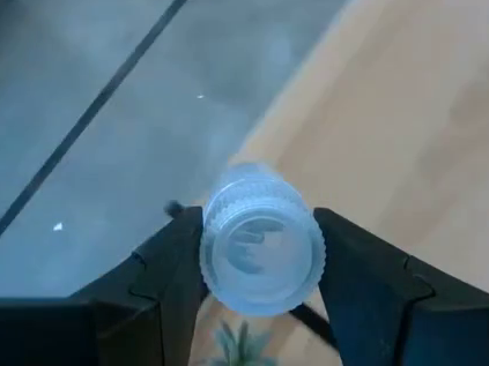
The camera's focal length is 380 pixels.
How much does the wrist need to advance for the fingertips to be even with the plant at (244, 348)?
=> 5.7 inches.
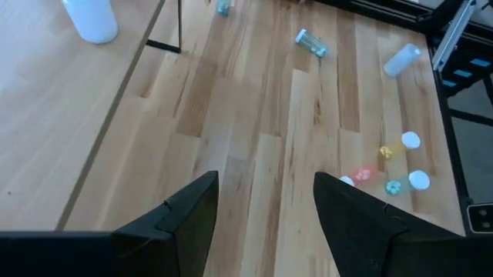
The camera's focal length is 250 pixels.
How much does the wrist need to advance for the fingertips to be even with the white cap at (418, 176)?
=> 8.6 inches.
